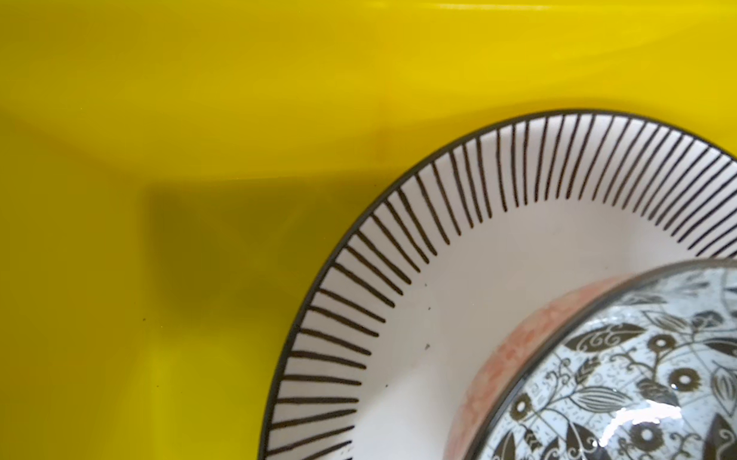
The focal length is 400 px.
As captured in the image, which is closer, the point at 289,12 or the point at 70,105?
the point at 289,12

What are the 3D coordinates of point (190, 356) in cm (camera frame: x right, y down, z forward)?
(-6.6, 4.6, 16.6)

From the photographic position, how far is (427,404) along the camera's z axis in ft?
0.44

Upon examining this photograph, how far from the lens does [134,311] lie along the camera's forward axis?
0.529 ft

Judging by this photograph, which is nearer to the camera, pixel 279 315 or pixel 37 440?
pixel 37 440

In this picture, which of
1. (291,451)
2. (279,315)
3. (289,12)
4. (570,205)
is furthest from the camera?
(279,315)

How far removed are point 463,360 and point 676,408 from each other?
7.2 centimetres

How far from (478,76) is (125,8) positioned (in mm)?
77

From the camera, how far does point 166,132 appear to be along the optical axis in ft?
0.45

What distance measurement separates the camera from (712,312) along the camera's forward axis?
0.09m

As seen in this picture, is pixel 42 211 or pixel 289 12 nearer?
pixel 289 12

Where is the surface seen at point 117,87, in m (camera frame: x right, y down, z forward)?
(-0.058, -0.031, 0.113)

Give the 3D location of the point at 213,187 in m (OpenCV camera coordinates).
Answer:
(-0.059, -0.015, 0.176)

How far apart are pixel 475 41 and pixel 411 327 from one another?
8.3 cm

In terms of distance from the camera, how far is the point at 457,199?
0.13 meters

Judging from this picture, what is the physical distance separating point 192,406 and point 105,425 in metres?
0.03

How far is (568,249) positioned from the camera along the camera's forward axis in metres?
0.14

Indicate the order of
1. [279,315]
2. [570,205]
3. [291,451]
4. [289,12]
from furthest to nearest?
[279,315]
[570,205]
[291,451]
[289,12]

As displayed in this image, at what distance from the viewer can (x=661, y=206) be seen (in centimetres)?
13.0

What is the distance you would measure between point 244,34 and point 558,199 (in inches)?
4.13

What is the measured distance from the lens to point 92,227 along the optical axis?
0.15 m

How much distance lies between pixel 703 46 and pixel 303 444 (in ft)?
0.49

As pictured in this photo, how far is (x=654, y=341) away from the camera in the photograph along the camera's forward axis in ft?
0.36
